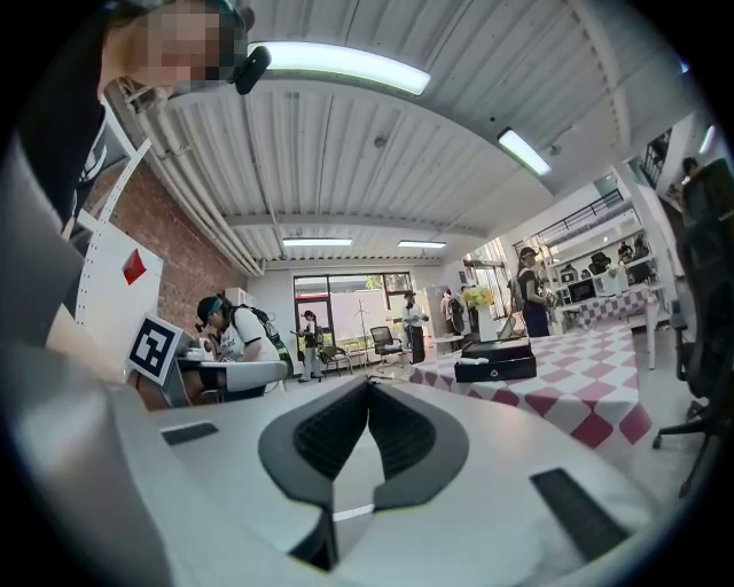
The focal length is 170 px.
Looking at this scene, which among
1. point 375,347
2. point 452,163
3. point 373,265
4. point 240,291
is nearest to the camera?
point 452,163

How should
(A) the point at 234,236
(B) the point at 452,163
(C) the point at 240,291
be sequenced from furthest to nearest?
(C) the point at 240,291 → (A) the point at 234,236 → (B) the point at 452,163

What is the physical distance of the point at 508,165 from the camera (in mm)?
1862

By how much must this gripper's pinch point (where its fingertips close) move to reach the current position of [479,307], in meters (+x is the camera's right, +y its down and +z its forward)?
(0.635, 0.053, 0.752)

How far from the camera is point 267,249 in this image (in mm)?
3616

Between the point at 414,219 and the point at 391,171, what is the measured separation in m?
1.393

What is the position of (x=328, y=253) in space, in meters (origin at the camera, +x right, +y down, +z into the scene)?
(-0.979, -0.899, 4.368)

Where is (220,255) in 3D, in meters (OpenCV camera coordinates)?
(-2.702, -0.624, 2.633)

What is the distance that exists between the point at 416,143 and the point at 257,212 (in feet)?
8.348

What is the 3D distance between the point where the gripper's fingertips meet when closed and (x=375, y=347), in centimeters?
389.9

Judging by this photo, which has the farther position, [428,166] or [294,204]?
[294,204]

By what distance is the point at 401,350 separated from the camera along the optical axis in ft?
12.033

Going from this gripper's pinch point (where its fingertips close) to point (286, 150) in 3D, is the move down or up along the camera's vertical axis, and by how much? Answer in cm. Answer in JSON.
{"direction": "up", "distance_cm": 160.6}

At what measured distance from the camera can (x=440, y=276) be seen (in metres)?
5.370

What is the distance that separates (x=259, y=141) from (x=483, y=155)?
9.156 feet

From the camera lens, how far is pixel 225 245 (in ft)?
8.078

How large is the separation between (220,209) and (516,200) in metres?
5.376

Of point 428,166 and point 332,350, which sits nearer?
point 428,166

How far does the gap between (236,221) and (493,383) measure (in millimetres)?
3447

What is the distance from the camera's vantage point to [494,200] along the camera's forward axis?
269.5 centimetres

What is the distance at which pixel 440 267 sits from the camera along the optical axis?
547.0 centimetres

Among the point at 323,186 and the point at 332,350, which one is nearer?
the point at 323,186

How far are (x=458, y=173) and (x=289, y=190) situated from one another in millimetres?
2484

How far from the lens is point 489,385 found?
0.393 m

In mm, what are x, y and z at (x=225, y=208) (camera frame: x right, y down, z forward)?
(-2196, -1256, 2113)

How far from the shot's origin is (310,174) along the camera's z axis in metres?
1.957

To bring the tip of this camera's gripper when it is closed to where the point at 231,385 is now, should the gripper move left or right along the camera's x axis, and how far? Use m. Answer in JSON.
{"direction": "left", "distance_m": 0.143}
